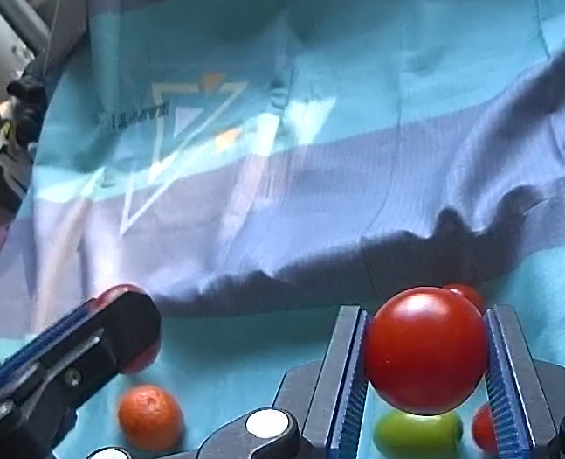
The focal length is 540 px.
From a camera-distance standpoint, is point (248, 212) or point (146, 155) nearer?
point (248, 212)

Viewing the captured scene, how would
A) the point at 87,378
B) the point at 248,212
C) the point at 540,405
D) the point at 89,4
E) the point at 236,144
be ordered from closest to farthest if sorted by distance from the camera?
the point at 540,405, the point at 87,378, the point at 248,212, the point at 236,144, the point at 89,4

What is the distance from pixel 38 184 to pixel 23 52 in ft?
2.414

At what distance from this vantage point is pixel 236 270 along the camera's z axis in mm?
337

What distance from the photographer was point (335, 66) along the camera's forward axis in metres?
0.463

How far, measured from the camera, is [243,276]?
13.05 inches

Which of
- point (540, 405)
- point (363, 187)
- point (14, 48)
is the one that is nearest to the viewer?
point (540, 405)

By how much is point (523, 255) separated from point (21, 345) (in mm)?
463

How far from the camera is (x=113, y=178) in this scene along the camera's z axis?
567 millimetres

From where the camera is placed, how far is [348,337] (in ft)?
0.348

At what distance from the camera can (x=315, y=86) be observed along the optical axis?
46.2 cm

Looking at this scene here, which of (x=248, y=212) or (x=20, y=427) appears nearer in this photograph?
(x=20, y=427)

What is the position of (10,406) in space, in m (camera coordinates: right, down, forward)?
(-0.063, 0.039, 0.105)

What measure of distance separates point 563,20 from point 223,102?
0.335 metres

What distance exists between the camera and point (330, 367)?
0.319ft

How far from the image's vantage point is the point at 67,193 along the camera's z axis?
1.900ft

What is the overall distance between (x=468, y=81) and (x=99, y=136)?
1.405 feet

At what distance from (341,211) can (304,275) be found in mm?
61

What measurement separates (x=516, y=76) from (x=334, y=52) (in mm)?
189

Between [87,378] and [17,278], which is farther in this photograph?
[17,278]

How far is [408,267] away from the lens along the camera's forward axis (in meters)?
0.283

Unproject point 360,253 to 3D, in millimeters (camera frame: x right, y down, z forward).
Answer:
(43, 14, 295)

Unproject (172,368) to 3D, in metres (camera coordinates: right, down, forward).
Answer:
(-0.078, 0.093, 0.355)
